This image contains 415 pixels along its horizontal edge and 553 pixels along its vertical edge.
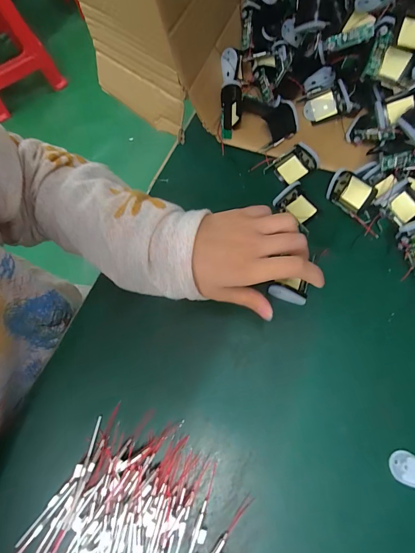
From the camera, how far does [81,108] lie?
57.95 inches

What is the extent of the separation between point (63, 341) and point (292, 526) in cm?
25.1

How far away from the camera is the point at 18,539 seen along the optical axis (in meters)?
0.248

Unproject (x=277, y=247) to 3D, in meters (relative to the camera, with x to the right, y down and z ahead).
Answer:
(0.057, -0.025, 0.253)

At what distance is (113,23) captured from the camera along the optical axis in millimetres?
335

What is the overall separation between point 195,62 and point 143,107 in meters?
0.097

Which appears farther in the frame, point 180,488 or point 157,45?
point 157,45

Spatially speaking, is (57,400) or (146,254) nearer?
(146,254)

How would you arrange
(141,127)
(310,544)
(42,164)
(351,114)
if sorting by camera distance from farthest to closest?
1. (141,127)
2. (351,114)
3. (42,164)
4. (310,544)

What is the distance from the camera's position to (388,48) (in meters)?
0.312

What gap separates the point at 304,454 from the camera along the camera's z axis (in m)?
0.268

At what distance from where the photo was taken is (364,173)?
31.9 centimetres

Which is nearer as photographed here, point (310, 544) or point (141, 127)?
point (310, 544)

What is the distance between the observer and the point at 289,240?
0.836ft

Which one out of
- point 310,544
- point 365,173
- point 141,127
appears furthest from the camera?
point 141,127

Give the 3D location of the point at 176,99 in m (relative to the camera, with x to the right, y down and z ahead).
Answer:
(-0.033, -0.195, 0.328)

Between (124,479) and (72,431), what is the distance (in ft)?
0.230

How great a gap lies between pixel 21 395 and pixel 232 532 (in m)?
0.214

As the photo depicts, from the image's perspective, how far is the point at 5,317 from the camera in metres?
0.251

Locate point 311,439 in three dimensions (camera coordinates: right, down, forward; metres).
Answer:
(0.089, 0.137, 0.271)

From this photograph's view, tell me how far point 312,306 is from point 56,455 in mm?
269

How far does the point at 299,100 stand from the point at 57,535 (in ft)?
1.573

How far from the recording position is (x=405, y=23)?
298 mm
